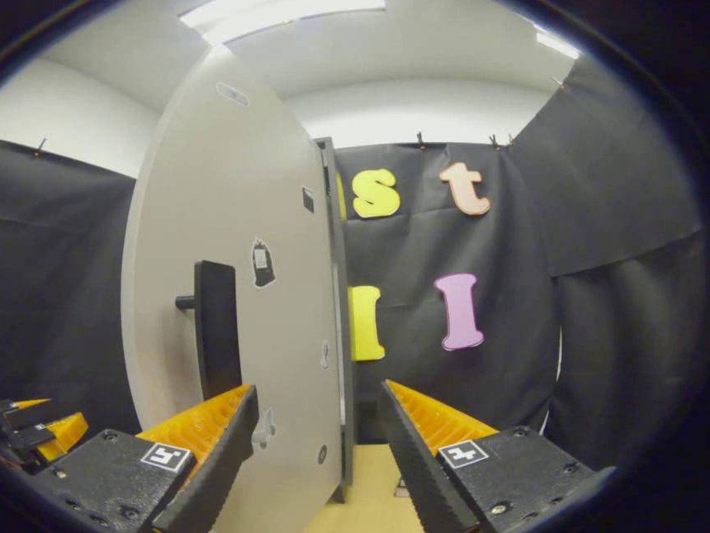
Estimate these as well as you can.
- The door at (x=243, y=229) and the dark handle at (x=215, y=327): which one is nearer to the camera?
- The dark handle
- Work out how far the spot at (x=107, y=343) is from the camera's viewpoint. No need to be exact. Say it as you would aloud.
- Four hundred thirty-nine millimetres
- The spot at (x=494, y=395) closer than 2000 millimetres to the lens? True or false?
- True
